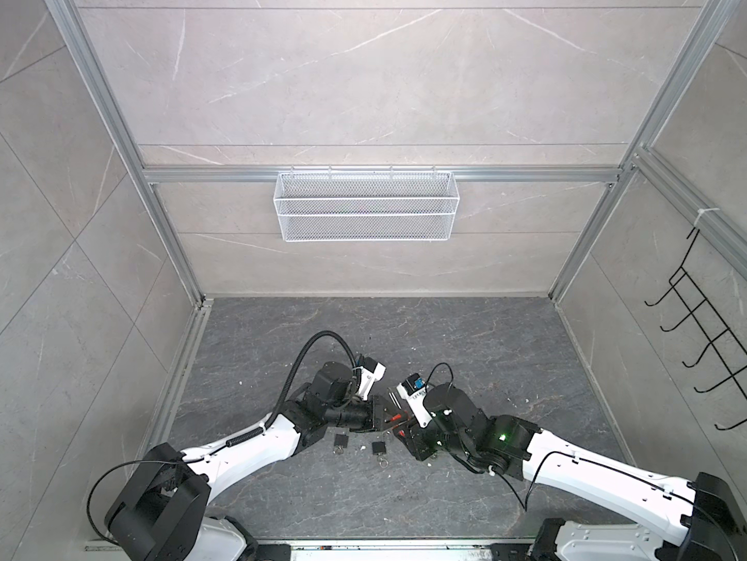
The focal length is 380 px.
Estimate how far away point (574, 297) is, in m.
1.20
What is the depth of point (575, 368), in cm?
106.6
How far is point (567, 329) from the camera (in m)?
1.22
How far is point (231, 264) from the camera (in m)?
1.17
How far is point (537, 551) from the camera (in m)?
0.66
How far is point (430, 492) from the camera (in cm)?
84.4
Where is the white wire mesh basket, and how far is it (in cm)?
(311, 212), 102.3 cm
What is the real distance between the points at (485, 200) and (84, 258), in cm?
95.5
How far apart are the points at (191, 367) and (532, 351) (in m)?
0.98
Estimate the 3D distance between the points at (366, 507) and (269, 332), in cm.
57.6
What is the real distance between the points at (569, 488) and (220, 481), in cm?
46.0
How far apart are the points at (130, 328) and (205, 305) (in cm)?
33.5
